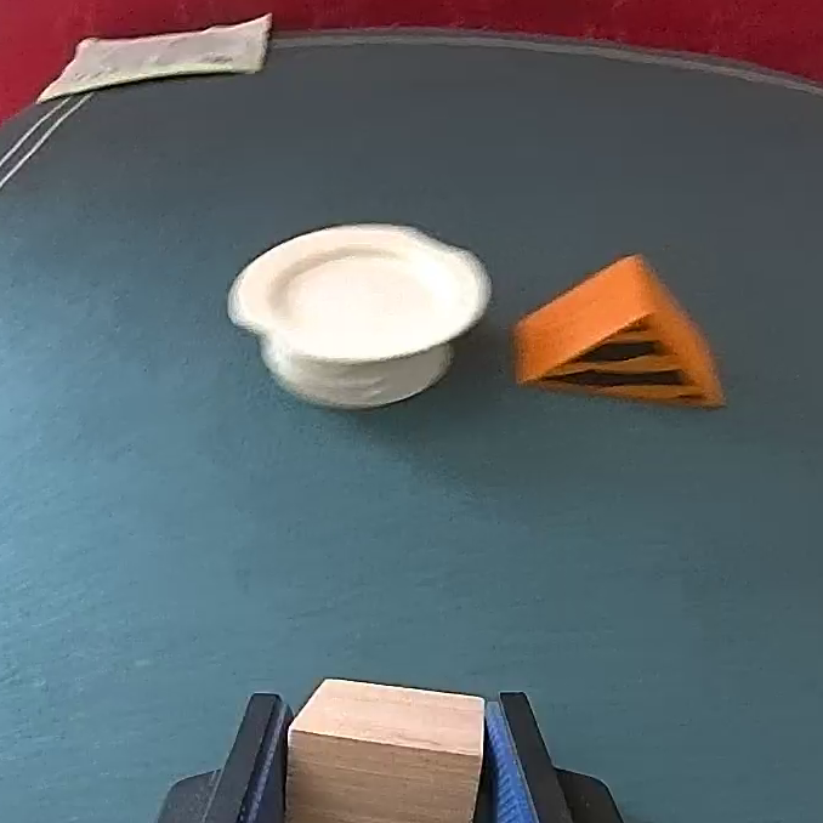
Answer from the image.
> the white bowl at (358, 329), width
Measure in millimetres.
Around 64 mm.
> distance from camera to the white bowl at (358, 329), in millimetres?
Around 186 mm.
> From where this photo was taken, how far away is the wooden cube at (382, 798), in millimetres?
Around 104 mm.
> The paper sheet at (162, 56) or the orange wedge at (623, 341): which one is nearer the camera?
The orange wedge.
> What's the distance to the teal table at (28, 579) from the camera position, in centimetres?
Around 16.0 cm.
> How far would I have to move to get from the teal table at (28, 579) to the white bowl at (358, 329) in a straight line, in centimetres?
Around 10.2 cm.
